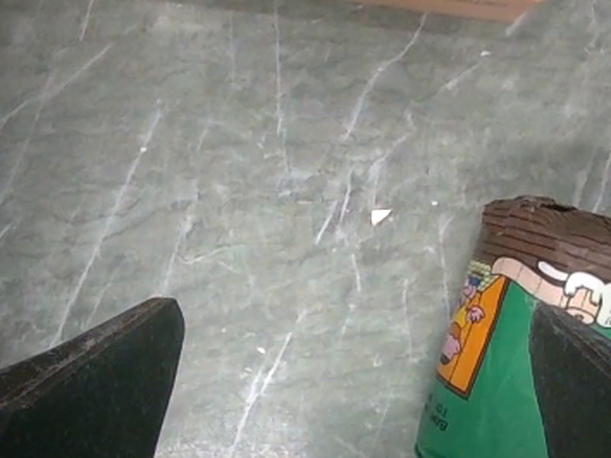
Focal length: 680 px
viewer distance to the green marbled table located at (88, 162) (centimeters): 35.0
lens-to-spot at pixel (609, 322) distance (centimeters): 26.1
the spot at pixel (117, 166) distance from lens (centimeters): 35.0
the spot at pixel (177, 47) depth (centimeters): 34.8
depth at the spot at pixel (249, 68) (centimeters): 35.0
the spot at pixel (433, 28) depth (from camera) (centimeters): 35.1
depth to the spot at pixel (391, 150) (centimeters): 35.4
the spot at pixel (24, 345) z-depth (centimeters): 35.4
